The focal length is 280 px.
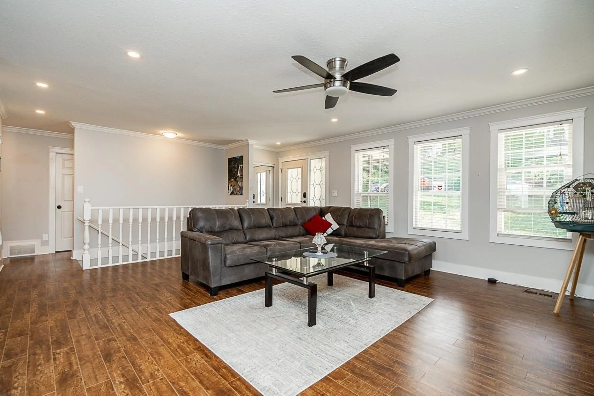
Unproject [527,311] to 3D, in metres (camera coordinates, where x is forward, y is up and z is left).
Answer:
(2.91, -1.18, -2.39)

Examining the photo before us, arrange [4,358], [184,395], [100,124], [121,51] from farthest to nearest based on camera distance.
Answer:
[100,124], [121,51], [4,358], [184,395]

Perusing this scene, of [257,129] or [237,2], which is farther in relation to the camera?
[257,129]

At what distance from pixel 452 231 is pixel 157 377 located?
4.36 meters

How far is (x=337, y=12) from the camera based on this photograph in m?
1.97

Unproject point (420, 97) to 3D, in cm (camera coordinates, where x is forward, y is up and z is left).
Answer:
(367, 131, -161)

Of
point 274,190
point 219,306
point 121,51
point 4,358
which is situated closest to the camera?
point 4,358

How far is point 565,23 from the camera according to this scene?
6.82 feet

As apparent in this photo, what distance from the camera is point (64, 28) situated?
2.17 m

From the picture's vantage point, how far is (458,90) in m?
3.41

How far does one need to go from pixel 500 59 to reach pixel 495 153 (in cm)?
182

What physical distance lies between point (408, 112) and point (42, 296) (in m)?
5.35

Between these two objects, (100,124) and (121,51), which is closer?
(121,51)

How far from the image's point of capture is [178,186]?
6.53 metres

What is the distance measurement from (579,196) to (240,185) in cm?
578

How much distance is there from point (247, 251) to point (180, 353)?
1649 millimetres

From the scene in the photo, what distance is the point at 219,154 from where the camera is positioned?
725cm

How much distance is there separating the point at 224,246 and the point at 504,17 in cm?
340

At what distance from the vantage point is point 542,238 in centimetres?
369

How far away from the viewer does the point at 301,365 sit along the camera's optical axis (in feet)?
6.37

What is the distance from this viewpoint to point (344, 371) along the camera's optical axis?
1.89 m

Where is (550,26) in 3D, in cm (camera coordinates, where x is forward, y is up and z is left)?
(212, 129, -191)

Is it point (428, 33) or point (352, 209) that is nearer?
point (428, 33)
